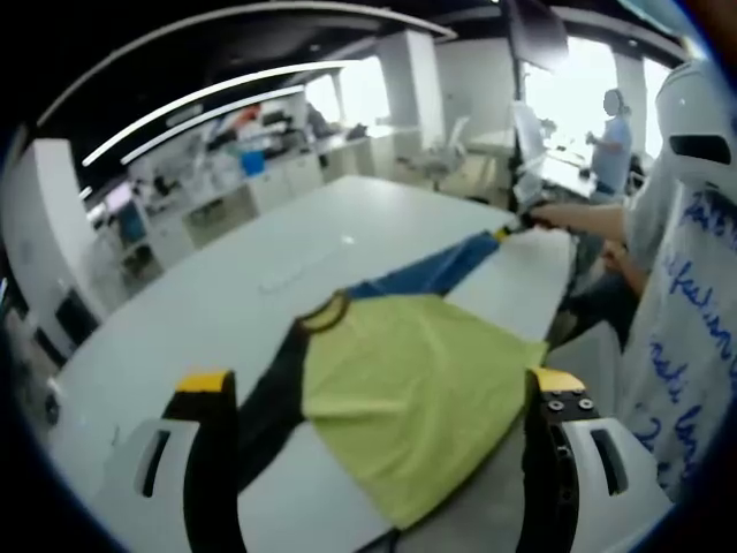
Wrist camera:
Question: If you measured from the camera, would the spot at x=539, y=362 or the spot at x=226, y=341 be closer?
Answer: spot at x=539, y=362

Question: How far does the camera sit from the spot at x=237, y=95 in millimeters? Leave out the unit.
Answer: 3752

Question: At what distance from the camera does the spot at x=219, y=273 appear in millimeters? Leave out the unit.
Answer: 705

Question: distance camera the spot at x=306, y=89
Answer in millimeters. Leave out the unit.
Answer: 4209

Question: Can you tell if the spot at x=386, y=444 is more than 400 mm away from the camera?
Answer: No

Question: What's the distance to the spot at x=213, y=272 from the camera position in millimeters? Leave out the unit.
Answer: 721

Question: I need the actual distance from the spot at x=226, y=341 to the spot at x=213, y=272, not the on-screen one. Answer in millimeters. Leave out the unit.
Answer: 371

